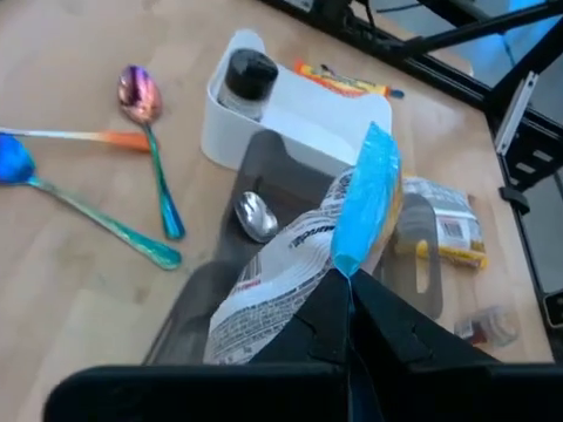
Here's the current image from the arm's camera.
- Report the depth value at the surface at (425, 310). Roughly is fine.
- About 13 in
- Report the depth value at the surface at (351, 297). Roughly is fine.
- About 3 in
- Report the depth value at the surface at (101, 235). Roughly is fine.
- About 13 in
